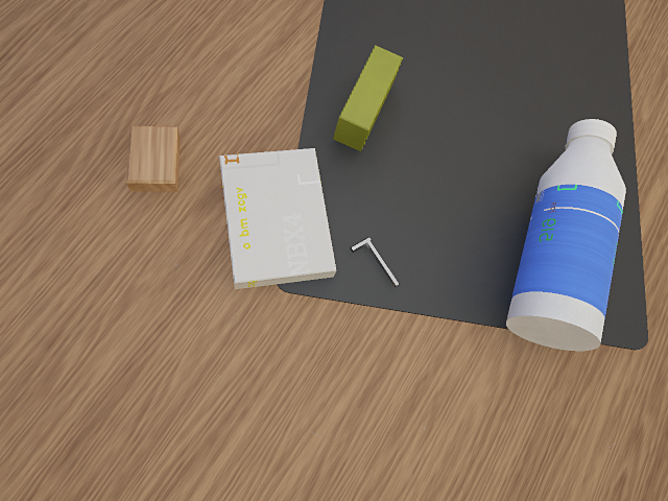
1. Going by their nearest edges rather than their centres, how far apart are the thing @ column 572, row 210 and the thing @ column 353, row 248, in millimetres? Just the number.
68
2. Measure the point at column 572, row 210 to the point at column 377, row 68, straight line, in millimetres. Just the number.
154
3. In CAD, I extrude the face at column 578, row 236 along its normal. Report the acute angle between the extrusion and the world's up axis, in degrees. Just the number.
17
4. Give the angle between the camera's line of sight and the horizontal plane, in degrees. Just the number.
69
